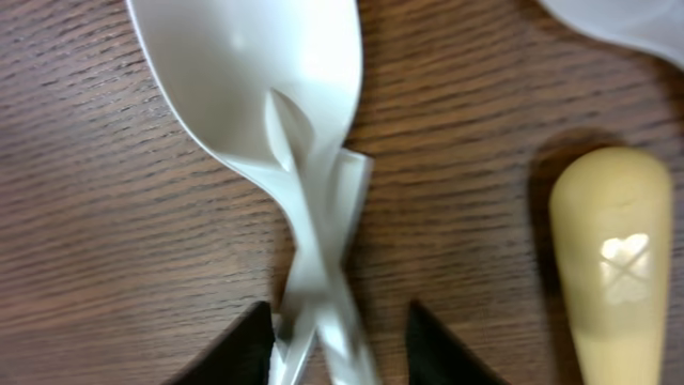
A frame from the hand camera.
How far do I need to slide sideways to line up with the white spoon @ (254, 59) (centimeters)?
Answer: left: 1.7
